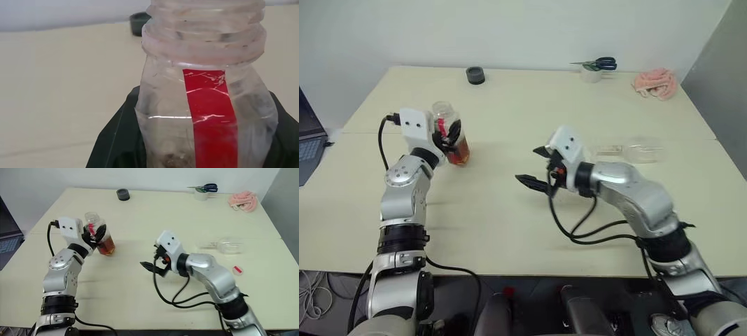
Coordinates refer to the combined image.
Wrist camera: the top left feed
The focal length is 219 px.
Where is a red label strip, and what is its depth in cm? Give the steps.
Pixel: (210, 129)
Opposite edges: (194, 136), (237, 131)
Apparent size = √((237 - 194)² + (136 - 131)²) = 43 px
True size ≈ 1.2 cm
Distance from the camera = focal length · true size / apparent size = 219 · 1.2 / 43 = 6.1 cm
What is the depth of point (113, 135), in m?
0.06
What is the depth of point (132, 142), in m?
0.06
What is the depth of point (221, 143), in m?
0.06
